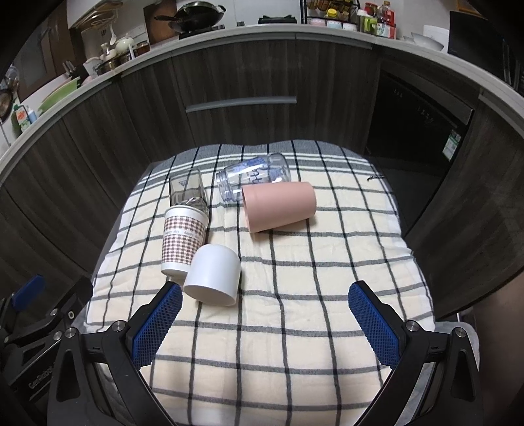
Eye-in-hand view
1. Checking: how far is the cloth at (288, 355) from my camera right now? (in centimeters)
21.3 cm.
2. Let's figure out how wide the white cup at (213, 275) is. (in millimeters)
63 mm.
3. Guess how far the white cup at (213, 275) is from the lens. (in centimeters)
22.2 cm.
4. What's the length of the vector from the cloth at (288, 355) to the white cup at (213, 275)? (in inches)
5.4 in.
